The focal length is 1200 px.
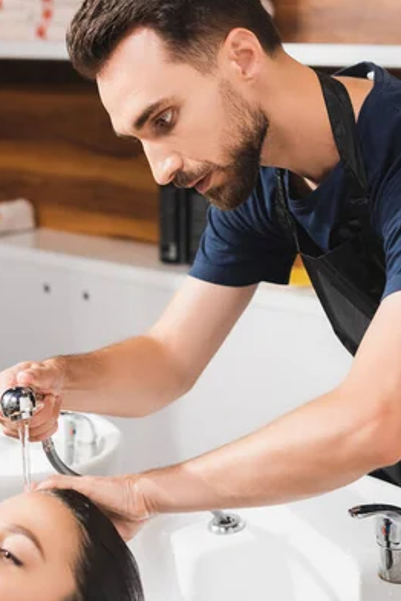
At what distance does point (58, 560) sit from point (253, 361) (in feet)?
5.00

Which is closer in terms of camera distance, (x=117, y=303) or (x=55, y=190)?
(x=117, y=303)

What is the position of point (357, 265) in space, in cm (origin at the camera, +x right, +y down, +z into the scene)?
(20, -5, 156)

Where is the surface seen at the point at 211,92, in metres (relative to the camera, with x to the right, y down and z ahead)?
(0.01, -0.24, 1.37)

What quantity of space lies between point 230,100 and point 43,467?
0.62 meters

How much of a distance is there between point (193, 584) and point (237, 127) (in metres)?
0.55

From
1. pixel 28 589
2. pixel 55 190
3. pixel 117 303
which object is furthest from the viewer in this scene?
pixel 55 190

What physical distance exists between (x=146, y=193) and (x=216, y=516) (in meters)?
1.82

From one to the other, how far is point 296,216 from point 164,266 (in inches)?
52.2

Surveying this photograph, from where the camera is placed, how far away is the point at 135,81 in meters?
1.34

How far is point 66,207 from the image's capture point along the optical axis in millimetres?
3425

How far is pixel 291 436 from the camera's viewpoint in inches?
48.5

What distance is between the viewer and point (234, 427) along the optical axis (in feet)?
8.92

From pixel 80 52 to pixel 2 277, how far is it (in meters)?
1.79

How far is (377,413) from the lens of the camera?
4.01 feet

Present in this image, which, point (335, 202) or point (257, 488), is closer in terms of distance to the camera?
point (257, 488)

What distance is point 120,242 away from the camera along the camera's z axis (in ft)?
10.7

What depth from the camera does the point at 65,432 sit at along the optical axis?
69.1 inches

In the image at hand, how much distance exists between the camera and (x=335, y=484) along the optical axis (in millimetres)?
1248

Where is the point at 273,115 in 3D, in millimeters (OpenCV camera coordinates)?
(87, -221, 1433)

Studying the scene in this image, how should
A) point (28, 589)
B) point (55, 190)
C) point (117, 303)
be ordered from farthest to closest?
point (55, 190), point (117, 303), point (28, 589)

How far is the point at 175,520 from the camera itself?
1504mm

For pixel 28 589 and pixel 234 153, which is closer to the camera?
pixel 28 589
